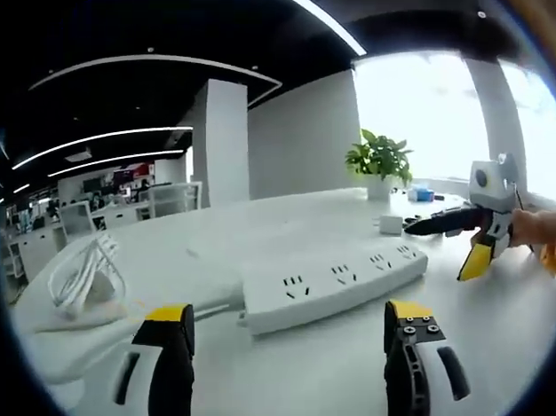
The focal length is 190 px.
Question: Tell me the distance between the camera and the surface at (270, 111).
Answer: 10 feet

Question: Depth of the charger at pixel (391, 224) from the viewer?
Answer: 1 foot

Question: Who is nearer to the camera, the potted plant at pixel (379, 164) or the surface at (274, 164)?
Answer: the potted plant at pixel (379, 164)

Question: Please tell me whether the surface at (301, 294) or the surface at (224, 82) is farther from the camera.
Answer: the surface at (224, 82)

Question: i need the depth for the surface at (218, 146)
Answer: 9 feet

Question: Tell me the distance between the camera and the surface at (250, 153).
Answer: 11 feet

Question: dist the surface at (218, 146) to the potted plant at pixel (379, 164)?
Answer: 8 feet

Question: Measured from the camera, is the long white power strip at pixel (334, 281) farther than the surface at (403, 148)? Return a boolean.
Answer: false

